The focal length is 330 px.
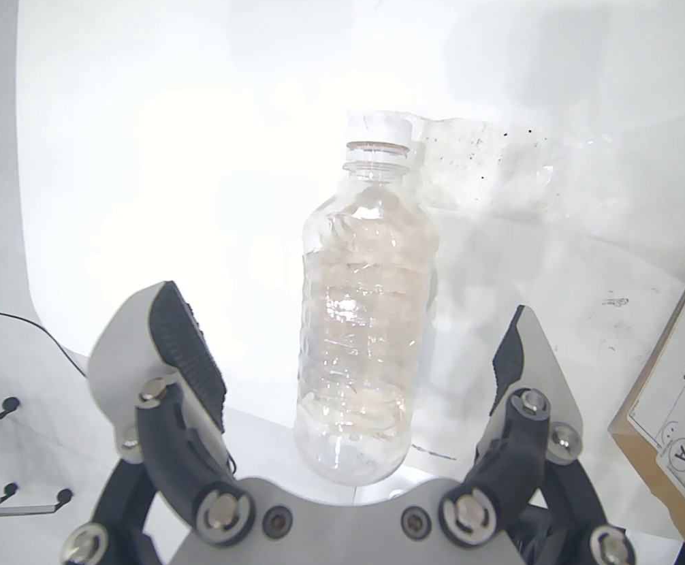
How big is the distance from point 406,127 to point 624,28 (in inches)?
4.66

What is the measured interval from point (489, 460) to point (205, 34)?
9.85 inches

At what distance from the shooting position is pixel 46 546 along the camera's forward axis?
5.070 feet

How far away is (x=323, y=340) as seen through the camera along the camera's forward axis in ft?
0.473

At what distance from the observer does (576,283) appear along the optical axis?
0.172 meters

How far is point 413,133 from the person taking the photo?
0.175m

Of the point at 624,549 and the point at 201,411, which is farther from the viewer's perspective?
the point at 201,411

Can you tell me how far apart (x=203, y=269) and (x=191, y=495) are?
185 millimetres

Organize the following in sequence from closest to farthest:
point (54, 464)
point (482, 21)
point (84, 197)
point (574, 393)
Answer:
point (482, 21) < point (574, 393) < point (84, 197) < point (54, 464)

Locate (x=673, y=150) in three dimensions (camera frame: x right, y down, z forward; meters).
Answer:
(0.163, -0.066, 0.147)

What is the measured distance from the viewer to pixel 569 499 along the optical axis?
0.226 feet

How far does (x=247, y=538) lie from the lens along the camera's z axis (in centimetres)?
5.6

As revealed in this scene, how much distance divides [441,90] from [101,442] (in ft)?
5.440

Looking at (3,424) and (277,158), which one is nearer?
(277,158)

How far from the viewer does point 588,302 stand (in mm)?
172

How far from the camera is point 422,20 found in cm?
16.2

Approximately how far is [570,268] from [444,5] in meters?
0.150

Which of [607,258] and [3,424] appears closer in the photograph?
[607,258]

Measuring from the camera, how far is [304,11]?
175 millimetres

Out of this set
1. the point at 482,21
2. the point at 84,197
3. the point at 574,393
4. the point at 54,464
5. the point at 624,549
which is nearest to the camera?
the point at 624,549

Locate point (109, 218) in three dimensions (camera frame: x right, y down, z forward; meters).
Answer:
(-0.172, -0.047, 0.239)

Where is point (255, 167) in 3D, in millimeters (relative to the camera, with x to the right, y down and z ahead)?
(-54, -70, 202)

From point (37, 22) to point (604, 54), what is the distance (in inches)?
14.23
